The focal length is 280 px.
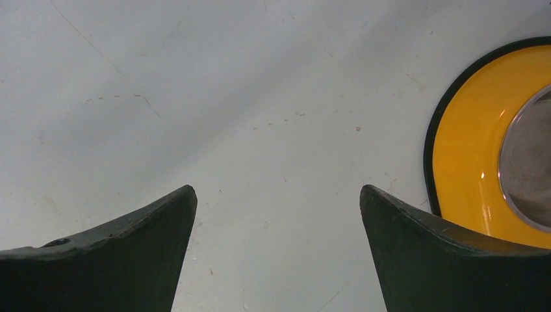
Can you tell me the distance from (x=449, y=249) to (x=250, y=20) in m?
0.25

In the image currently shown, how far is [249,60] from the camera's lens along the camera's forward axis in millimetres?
261

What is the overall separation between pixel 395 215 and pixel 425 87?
213 mm

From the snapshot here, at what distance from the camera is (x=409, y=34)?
26.0 cm

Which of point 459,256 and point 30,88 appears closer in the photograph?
point 459,256

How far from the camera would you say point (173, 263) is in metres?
0.12

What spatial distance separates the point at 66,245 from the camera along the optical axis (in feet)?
0.24

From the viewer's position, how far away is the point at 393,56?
0.864 ft

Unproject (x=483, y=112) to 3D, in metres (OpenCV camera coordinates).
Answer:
(0.181, -0.038, 0.244)

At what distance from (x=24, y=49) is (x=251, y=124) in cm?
21.9

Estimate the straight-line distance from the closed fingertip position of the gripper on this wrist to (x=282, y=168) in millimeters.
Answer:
130

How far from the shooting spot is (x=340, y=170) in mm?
281

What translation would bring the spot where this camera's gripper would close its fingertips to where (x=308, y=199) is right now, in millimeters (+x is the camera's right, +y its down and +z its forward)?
(32, 26, 136)

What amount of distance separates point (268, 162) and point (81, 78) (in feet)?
0.63

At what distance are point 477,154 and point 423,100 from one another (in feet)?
0.22

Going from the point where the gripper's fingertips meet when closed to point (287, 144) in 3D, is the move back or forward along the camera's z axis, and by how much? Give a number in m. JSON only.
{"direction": "forward", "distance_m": 0.126}

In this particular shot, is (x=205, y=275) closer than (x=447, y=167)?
No

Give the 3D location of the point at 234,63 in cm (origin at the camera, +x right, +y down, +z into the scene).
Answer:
(-4.1, -8.7, 26.1)

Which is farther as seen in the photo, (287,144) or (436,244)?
(287,144)

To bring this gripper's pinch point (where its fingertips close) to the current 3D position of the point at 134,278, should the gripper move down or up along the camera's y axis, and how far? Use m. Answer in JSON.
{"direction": "down", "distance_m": 0.020}

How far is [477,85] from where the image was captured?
0.26 meters

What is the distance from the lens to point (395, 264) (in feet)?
0.34

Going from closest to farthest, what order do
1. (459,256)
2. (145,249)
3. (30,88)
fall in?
(459,256) < (145,249) < (30,88)

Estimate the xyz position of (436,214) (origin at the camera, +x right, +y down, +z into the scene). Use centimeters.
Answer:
(16.4, 6.1, 28.8)

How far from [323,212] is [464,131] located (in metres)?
0.15

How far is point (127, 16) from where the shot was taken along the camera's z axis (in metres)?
0.25

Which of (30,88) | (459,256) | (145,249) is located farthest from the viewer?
(30,88)
